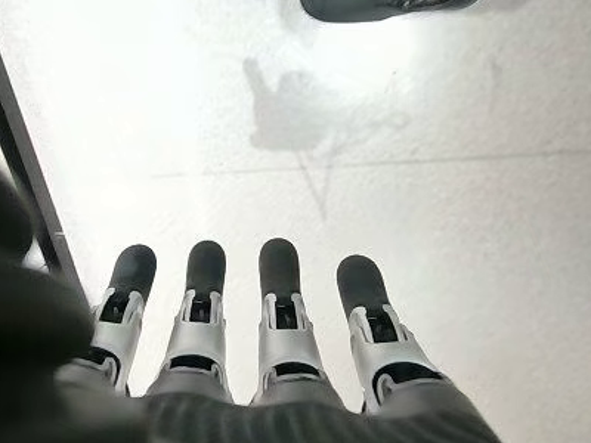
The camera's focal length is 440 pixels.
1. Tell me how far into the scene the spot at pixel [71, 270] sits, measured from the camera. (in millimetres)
About 616 millimetres.
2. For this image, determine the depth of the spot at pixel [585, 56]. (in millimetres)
About 512 millimetres.
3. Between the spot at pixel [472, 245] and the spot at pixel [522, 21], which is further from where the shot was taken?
The spot at pixel [472, 245].
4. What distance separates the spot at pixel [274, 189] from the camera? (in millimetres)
About 606 millimetres.
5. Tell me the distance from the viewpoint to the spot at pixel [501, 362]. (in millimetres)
About 681 millimetres.
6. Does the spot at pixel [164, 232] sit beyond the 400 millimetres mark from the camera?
Yep.
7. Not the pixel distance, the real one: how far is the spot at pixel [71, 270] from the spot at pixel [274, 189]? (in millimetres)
About 332 millimetres.
